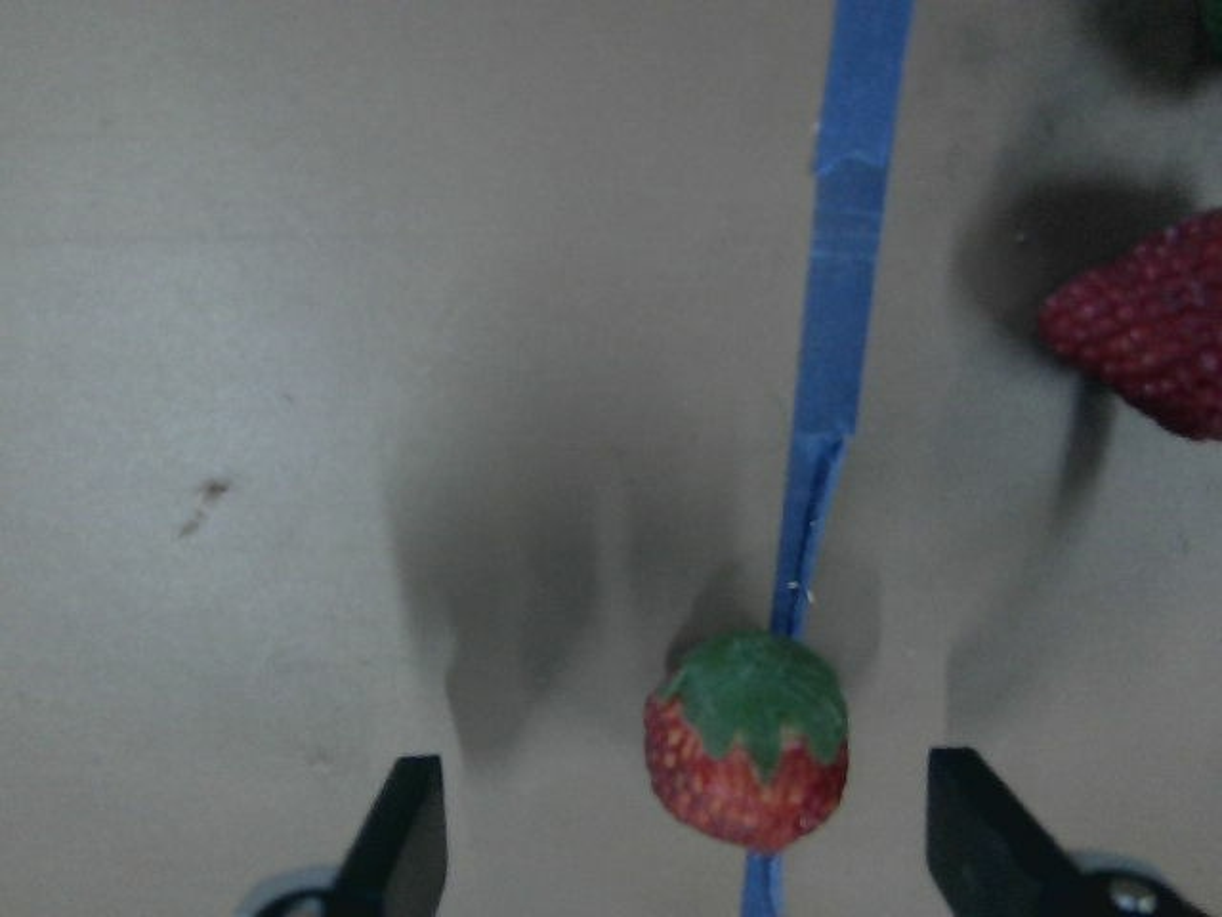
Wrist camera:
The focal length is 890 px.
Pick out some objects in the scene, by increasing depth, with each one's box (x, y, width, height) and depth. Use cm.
- red strawberry: [1039, 210, 183, 229], 11.5 cm
- blue tape: [741, 0, 172, 917], 11.5 cm
- red strawberry: [645, 632, 203, 222], 12.6 cm

